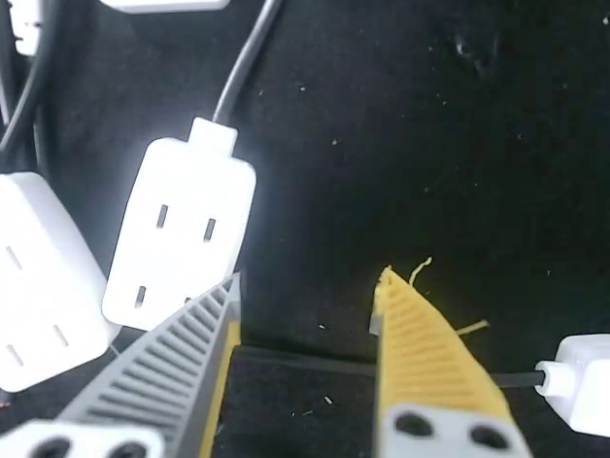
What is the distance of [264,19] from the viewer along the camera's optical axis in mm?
118

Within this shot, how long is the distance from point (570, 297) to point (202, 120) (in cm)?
13.2

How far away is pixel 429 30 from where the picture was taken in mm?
125

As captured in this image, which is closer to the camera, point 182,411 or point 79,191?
point 182,411

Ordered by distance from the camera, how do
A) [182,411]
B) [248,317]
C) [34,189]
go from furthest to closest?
[248,317] → [34,189] → [182,411]

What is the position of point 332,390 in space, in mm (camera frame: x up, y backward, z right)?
(-55, -153, 9)

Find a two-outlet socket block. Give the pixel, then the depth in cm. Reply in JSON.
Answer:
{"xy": [182, 226], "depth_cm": 11.3}

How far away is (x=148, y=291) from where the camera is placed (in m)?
0.116

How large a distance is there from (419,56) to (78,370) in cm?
14.3

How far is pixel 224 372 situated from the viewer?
107mm

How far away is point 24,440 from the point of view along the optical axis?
0.223 feet

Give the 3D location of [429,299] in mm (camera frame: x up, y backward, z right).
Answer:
(-23, -147, 41)

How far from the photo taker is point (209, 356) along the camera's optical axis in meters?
0.095

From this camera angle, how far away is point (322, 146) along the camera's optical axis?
0.130 m

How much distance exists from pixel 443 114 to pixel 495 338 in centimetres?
7.8

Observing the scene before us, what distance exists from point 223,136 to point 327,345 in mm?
77

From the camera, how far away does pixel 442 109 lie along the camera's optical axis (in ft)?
0.430

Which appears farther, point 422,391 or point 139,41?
point 139,41
